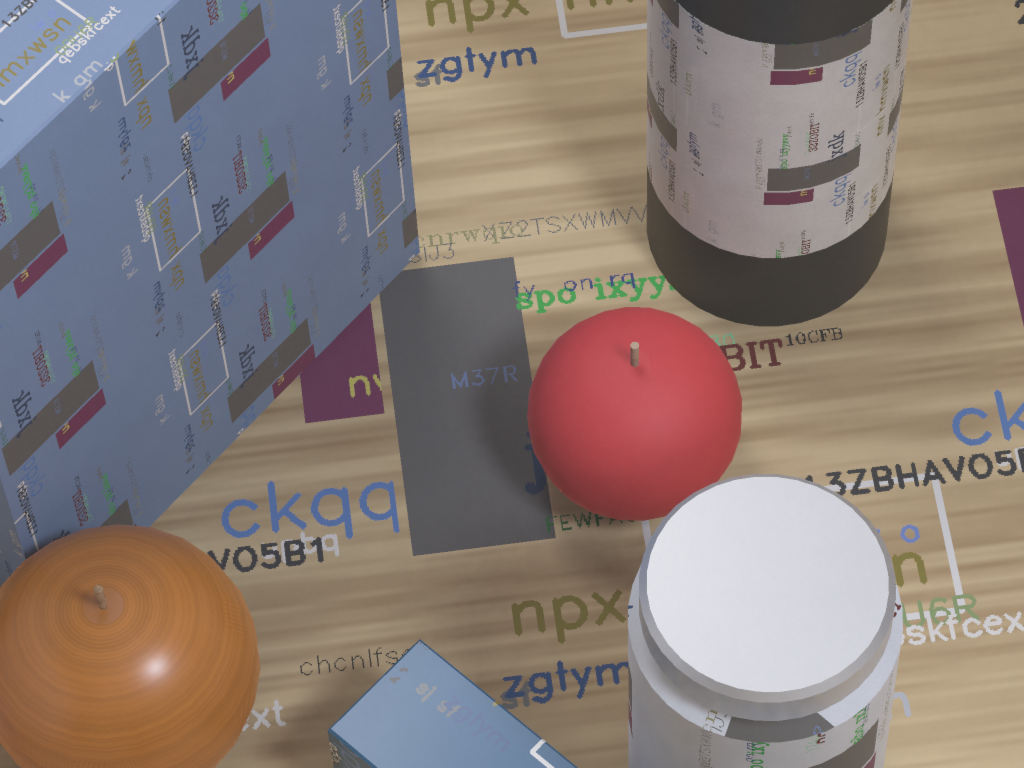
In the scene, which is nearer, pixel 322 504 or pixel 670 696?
pixel 670 696

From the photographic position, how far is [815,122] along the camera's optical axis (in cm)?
104.6

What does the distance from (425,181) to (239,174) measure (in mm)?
155

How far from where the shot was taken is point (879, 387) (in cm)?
112.9

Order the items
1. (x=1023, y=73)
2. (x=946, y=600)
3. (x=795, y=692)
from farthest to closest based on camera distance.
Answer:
(x=1023, y=73) → (x=946, y=600) → (x=795, y=692)

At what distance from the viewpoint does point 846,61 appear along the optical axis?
1.025 metres

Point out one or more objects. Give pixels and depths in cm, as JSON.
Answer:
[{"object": "jar", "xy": [763, 632], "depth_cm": 93.9}]

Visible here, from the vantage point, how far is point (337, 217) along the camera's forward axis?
43.04 inches

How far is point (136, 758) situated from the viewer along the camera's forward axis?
101.6 centimetres

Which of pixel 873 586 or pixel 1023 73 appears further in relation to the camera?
pixel 1023 73

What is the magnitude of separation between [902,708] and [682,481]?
9.3cm

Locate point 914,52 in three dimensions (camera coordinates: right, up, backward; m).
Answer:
(0.131, 0.108, -1.191)

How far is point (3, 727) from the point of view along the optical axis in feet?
3.371

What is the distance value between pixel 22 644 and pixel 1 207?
0.147 meters

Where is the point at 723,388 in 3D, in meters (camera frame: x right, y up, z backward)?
(0.062, -0.001, -1.075)

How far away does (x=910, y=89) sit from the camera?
46.62 inches

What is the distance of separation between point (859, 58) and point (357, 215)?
16.8 cm

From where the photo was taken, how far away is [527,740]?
1.025 meters
